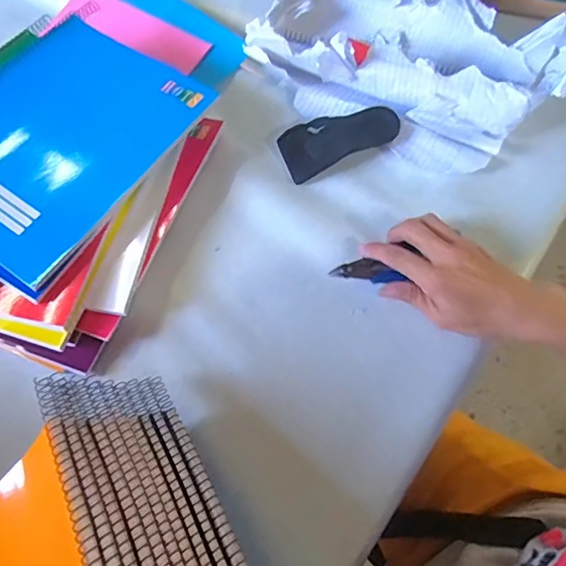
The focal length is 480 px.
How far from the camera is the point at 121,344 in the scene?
0.422 meters

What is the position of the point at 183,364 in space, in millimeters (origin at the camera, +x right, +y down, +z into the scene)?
(-86, 70, 416)

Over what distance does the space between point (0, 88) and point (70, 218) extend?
6.88 inches

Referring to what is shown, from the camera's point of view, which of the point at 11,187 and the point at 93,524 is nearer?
the point at 93,524

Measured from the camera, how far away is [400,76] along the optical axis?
1.548 ft

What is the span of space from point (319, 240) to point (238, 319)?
0.344 feet

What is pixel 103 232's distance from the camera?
425 mm

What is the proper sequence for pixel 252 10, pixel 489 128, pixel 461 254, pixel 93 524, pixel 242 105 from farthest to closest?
pixel 252 10, pixel 242 105, pixel 489 128, pixel 461 254, pixel 93 524

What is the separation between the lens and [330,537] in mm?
362

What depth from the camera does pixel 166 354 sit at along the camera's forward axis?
0.419 m

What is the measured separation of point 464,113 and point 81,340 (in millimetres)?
415

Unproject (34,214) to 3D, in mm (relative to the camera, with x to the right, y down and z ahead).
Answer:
(-218, -60, 416)

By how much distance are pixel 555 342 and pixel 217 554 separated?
0.284 meters

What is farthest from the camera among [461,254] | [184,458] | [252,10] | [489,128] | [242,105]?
[252,10]

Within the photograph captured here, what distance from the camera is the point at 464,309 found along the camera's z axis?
378 mm

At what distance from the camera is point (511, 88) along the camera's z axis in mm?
435

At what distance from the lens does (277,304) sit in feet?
1.409

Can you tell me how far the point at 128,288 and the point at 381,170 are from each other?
0.874 feet

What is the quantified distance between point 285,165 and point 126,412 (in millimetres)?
280

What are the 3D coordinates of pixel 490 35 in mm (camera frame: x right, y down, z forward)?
(221, -264, 505)

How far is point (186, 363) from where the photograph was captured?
0.416m

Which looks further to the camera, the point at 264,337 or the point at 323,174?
the point at 323,174

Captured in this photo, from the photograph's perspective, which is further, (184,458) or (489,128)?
(489,128)
